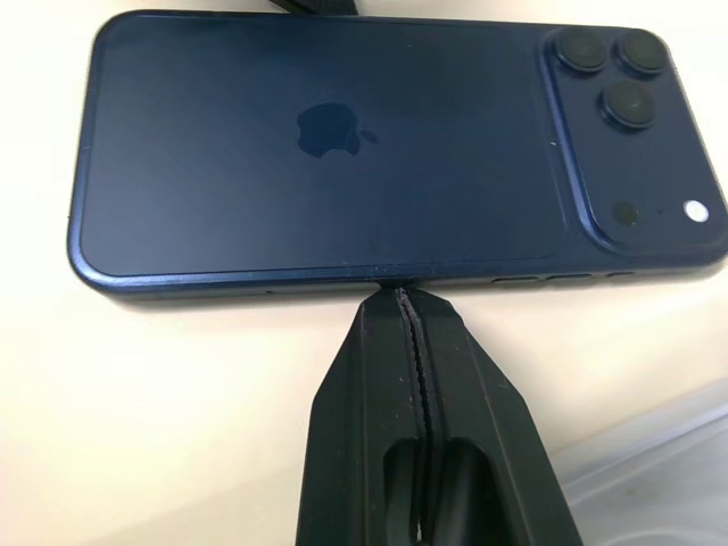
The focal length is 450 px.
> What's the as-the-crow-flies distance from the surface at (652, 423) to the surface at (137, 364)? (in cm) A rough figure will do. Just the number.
11
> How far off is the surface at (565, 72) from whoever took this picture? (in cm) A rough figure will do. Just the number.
12
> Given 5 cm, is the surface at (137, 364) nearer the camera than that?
nope
